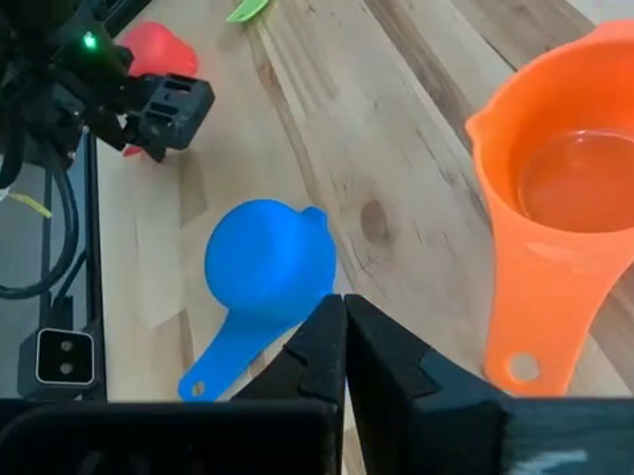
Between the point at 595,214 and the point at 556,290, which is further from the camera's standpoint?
the point at 595,214

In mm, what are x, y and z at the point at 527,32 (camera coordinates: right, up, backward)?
(123, 120, -252)

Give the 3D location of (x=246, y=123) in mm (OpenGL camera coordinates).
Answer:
(-59, 95, -354)

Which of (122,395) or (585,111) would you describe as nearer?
(585,111)

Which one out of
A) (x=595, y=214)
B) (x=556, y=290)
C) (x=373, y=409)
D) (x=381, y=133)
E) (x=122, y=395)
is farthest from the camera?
(x=122, y=395)

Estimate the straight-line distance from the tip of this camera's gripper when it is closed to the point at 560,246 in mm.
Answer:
93

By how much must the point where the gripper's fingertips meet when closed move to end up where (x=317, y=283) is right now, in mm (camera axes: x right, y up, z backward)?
(-8, -8, -139)

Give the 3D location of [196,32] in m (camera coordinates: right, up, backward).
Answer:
(-0.129, 0.218, -0.450)

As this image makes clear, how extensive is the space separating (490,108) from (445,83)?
0.090 meters

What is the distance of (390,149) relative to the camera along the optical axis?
27.3 cm

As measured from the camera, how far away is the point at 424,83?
10.89 inches

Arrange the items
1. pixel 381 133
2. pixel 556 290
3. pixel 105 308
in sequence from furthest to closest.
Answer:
pixel 105 308, pixel 381 133, pixel 556 290

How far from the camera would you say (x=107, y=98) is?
12.00 inches

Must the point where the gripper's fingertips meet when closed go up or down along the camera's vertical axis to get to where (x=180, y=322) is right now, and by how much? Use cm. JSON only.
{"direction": "down", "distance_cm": 4.5}

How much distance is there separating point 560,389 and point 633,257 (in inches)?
2.05

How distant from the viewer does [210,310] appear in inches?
12.00

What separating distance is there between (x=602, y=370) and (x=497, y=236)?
0.249ft

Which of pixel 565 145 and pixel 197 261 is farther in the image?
pixel 197 261

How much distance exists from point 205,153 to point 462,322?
256 millimetres

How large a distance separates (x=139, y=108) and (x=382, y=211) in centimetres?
19.4

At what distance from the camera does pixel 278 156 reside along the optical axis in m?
0.323

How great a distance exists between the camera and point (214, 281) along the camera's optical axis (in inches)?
9.79

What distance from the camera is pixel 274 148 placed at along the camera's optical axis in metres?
0.328

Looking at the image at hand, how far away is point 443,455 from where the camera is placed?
0.161 feet

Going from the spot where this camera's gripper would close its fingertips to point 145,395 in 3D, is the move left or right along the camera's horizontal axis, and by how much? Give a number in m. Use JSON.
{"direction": "left", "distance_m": 0.134}

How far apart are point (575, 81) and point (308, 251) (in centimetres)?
15.0

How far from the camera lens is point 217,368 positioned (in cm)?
27.4
